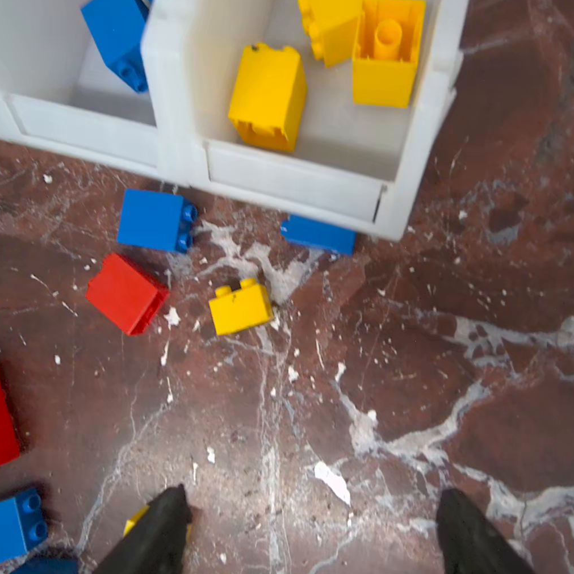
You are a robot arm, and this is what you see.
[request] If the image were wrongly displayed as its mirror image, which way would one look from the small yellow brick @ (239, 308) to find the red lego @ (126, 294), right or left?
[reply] right
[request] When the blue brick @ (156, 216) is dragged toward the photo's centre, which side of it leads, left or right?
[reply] right
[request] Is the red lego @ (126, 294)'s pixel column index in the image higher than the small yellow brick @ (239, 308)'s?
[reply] no
